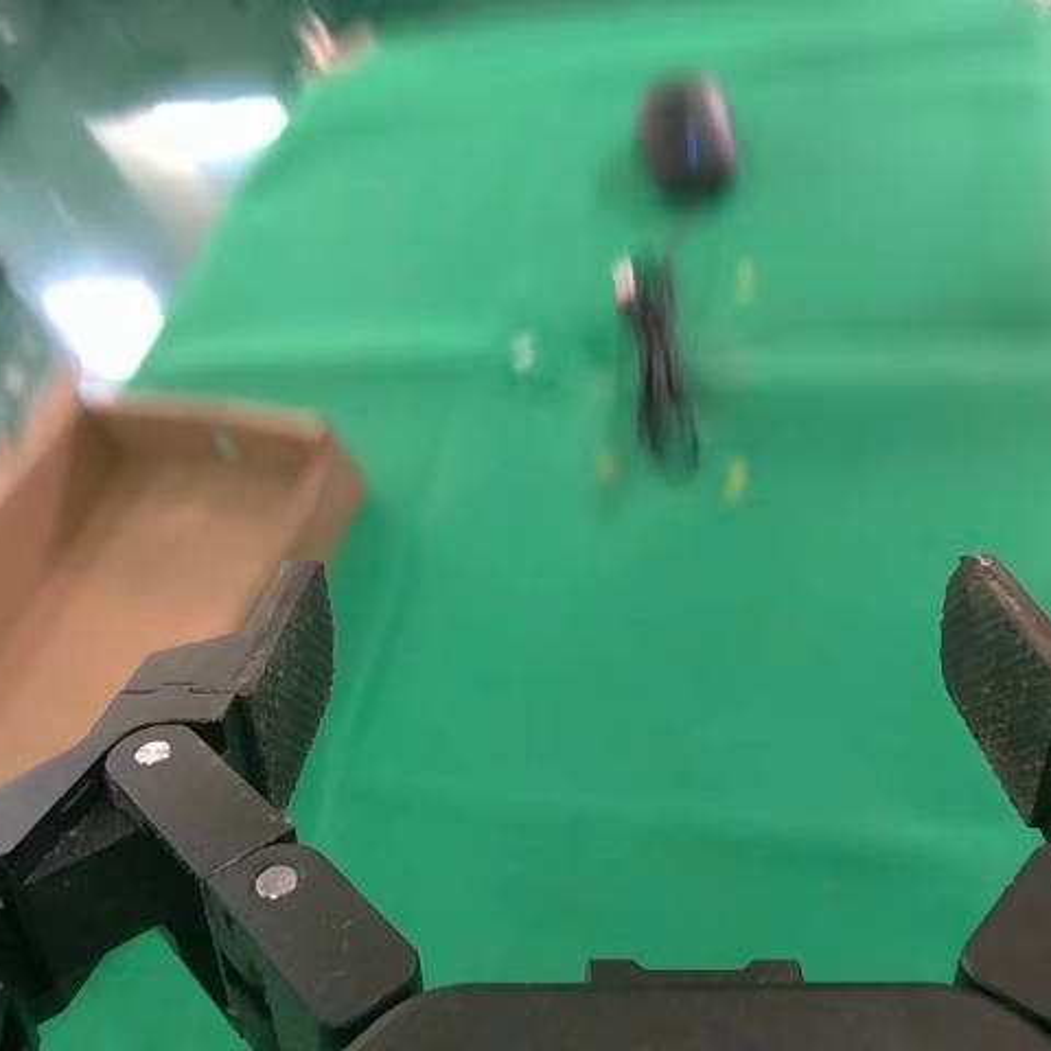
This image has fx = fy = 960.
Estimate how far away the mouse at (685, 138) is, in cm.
62.6
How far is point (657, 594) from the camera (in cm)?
46.0
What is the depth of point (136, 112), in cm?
246.1
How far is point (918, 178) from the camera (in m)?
0.611
